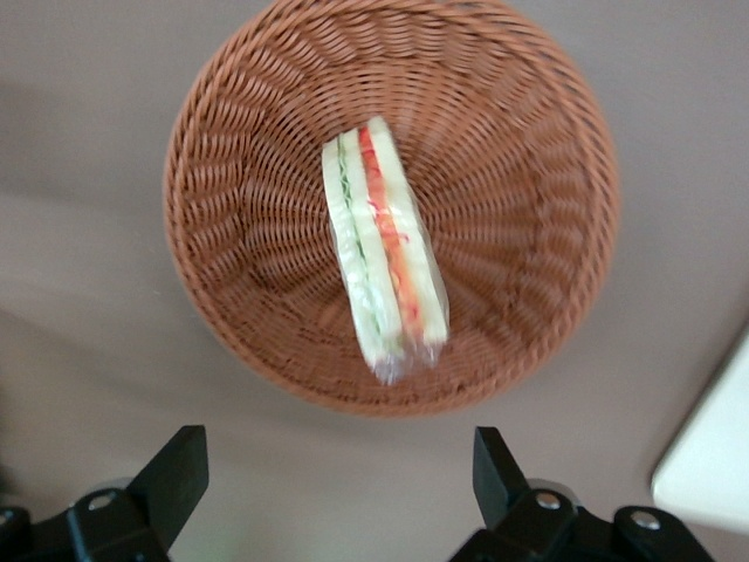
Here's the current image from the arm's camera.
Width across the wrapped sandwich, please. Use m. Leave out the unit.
0.053
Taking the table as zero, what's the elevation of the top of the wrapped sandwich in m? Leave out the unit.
0.125
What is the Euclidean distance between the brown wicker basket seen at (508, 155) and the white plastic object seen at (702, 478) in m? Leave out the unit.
0.362
